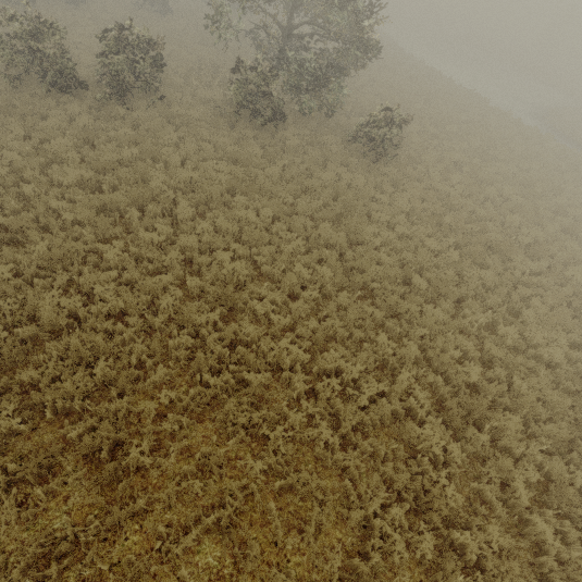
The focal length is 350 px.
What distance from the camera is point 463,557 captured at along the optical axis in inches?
233

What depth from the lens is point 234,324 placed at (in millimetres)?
8017

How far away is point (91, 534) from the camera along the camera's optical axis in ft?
16.6

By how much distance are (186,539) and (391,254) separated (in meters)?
9.29

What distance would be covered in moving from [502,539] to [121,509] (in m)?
6.33

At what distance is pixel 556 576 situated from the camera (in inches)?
234

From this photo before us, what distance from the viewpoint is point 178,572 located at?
16.7 feet

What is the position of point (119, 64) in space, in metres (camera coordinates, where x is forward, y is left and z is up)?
(13.48, 6.76, 8.90)

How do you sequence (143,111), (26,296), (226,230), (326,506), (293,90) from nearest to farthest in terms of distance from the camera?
(326,506), (26,296), (226,230), (143,111), (293,90)

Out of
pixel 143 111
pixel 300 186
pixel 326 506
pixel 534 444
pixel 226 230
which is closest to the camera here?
pixel 326 506

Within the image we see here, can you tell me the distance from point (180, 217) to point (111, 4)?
2691 cm

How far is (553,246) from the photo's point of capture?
13735 mm

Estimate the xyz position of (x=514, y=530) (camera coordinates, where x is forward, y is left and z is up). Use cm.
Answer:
(653, -410, -441)

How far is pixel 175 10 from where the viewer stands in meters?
28.5

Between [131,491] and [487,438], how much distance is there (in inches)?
274

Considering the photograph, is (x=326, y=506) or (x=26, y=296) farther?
(x=26, y=296)

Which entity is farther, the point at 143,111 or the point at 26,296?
the point at 143,111

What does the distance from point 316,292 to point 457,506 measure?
530 cm

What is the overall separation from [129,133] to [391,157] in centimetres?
1157

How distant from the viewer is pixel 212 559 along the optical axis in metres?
5.28

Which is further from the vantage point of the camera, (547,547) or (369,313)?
(369,313)

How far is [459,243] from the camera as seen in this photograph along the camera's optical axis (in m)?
12.9
